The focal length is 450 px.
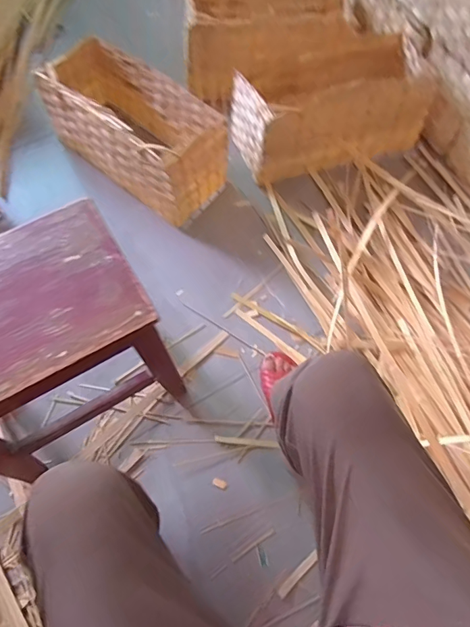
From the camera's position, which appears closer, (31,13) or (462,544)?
(462,544)

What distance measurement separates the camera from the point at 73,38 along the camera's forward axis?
136.1 centimetres

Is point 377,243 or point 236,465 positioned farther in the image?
point 377,243

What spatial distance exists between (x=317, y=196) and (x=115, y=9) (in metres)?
0.883

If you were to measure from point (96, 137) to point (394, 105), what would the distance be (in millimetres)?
676

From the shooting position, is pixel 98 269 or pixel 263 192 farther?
pixel 263 192

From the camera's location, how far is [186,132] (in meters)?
1.108

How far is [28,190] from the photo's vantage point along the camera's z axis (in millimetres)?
1106

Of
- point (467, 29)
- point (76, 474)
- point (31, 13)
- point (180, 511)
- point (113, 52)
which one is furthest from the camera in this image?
point (31, 13)

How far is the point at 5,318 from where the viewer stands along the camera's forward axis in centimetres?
54.8

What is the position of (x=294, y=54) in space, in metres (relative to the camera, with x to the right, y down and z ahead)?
(0.143, -0.619, 1.073)

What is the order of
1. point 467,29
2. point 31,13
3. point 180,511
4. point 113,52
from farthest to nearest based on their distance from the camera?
point 31,13 > point 113,52 > point 467,29 > point 180,511

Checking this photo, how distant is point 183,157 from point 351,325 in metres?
0.489

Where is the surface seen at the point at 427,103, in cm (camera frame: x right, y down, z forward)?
(44.6, -48.8, 104.2)

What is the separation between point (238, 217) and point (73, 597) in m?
0.873

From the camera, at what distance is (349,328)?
0.936 m

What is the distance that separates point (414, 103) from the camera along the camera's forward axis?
103.6 cm

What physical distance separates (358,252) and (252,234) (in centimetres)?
25.0

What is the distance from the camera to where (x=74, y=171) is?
3.681ft

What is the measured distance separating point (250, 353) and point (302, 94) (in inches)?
26.64

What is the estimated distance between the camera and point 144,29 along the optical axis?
54.18 inches

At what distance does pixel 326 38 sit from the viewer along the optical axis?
106.3 cm

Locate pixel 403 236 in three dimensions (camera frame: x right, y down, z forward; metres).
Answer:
(0.378, -0.174, 1.008)
